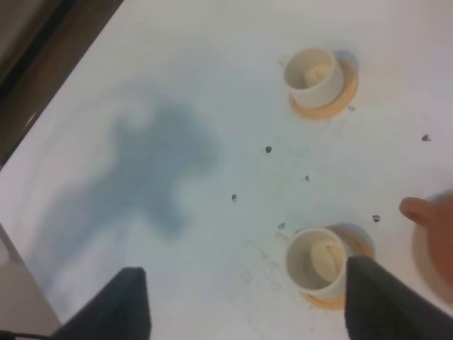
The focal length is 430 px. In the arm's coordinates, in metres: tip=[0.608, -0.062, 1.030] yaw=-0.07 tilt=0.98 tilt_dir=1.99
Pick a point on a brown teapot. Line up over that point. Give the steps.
Brown teapot: pixel (434, 216)
Going straight down, the gripper lands at: (428, 333)
Offset right in the image ~ 0.029 m
Offset up in the image ~ 0.074 m
Image right, in the arm's axes = (cos(yaw), sin(yaw)) = (cos(-0.07), sin(-0.07)) = (0.998, -0.070)
Image up, in the arm's axes = (-sin(yaw), cos(yaw)) = (0.070, 0.998)
Move = offset right * image right + offset up * image up = 0.029 * (0.998, -0.070) + 0.074 * (0.070, 0.998) = (0.034, 0.072) m
Target = tip + move = (0.608, -0.062) + (0.034, 0.072) = (0.642, 0.010) m
Length of the move = sqrt(0.034**2 + 0.072**2) = 0.080 m
Lined up already (within 0.02 m)? 0.080 >= 0.02, so no
